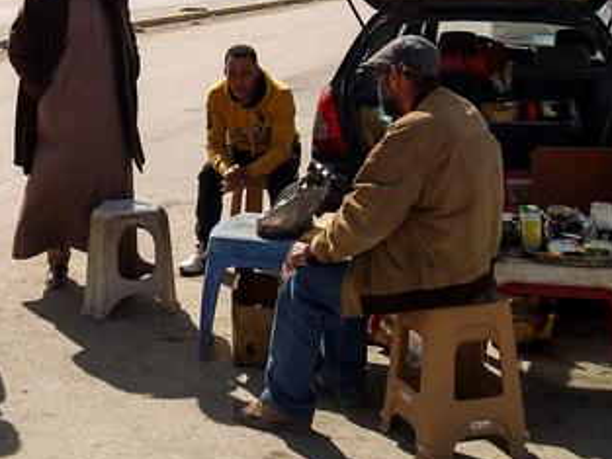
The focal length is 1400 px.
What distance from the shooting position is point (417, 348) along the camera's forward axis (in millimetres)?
5519

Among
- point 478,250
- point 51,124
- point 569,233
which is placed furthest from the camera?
point 51,124

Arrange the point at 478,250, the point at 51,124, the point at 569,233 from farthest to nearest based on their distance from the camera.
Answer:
the point at 51,124, the point at 569,233, the point at 478,250

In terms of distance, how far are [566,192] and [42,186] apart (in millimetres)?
2365

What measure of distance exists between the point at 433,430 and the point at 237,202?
2543 millimetres

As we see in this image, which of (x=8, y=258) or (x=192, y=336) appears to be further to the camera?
(x=8, y=258)

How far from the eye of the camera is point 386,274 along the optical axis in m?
4.59

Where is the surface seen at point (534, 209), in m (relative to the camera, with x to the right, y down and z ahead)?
(0.85, -0.08, 5.44)

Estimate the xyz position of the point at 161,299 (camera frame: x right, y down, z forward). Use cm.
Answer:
(-67, 33, 646)

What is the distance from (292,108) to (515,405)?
8.29ft

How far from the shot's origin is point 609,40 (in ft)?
22.4

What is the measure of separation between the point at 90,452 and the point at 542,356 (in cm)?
222

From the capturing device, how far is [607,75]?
740 centimetres

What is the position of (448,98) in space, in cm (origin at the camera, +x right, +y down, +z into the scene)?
(44, -41, 445)

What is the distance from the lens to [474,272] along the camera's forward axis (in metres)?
4.58

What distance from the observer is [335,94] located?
22.7 feet

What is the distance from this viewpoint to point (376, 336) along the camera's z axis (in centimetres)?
576

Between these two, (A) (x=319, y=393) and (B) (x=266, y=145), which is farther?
(B) (x=266, y=145)

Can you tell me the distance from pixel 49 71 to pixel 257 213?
1.19m

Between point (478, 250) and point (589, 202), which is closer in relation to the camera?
point (478, 250)

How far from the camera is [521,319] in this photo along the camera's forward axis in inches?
234

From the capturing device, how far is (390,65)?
4434 mm

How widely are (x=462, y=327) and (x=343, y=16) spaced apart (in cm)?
2911
